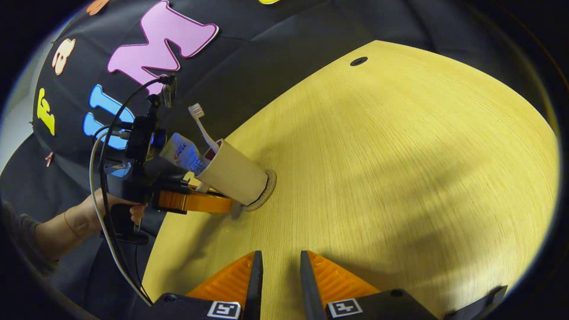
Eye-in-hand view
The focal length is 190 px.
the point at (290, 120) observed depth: 17 in
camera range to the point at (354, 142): 9 in
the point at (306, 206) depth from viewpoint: 9 in
